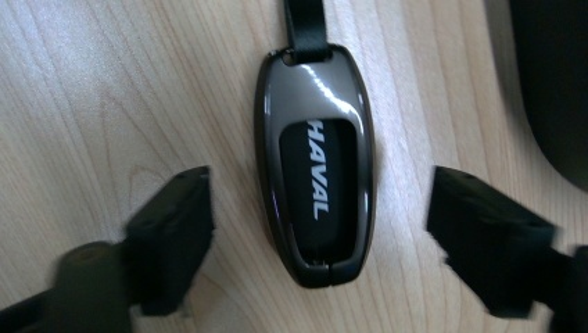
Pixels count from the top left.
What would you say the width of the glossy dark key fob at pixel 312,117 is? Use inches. approx. 1.6 inches
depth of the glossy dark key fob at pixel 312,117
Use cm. approx. 10.3 centimetres
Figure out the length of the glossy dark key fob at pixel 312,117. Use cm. approx. 8.1 centimetres
